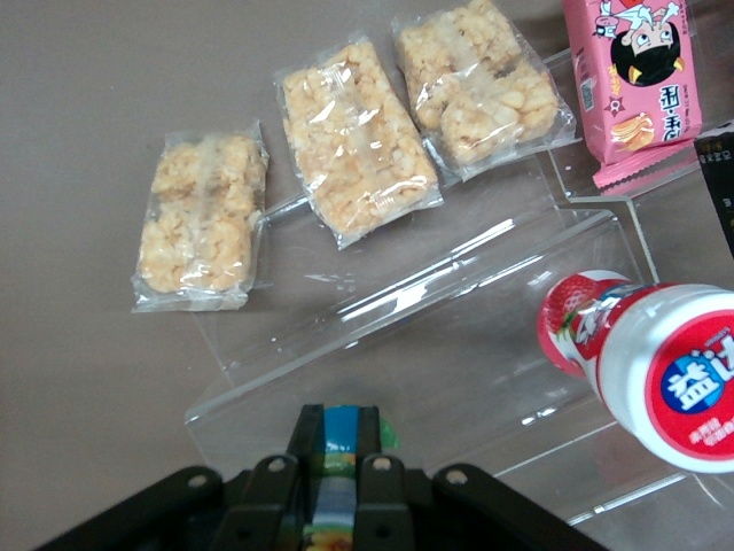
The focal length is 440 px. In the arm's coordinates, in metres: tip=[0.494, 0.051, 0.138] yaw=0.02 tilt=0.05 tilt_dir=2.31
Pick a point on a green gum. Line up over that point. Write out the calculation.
Green gum: at (341, 462)
Going straight down, the gripper lands at: (344, 427)
Error right in the image: about 0.001 m
Error up in the image: about -0.001 m
Image right, in the arm's axes = (cos(yaw), sin(yaw)) = (cos(0.02), sin(0.02)) = (1.000, 0.020)
Image up, in the arm's axes = (-sin(yaw), cos(yaw)) = (-0.020, 1.000)
Move = error right * image right + error up * image up = 0.001 * (1.000, 0.020) + (-0.001) * (-0.020, 1.000) = (0.001, -0.001) m
New position = tip + move = (0.494, 0.051) + (0.001, -0.001) = (0.495, 0.050) m
Distance to move = sqrt(0.001^2 + (-0.001)^2) = 0.001 m
Already lined up (within 0.02 m)? 0.001 < 0.02, so yes
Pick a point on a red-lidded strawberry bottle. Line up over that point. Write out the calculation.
Red-lidded strawberry bottle: at (665, 379)
Going straight down, the gripper lands at: (344, 427)
Error right in the image: about 0.096 m
Error up in the image: about 0.024 m
Image right, in the arm's axes = (cos(yaw), sin(yaw)) = (cos(0.02), sin(0.02)) = (1.000, 0.020)
Image up, in the arm's axes = (-sin(yaw), cos(yaw)) = (-0.020, 1.000)
Move = error right * image right + error up * image up = 0.096 * (1.000, 0.020) + 0.024 * (-0.020, 1.000) = (0.096, 0.026) m
New position = tip + move = (0.494, 0.051) + (0.096, 0.026) = (0.590, 0.077) m
Distance to move = sqrt(0.096^2 + 0.026^2) = 0.099 m
Already lined up (within 0.02 m)? 0.099 >= 0.02, so no
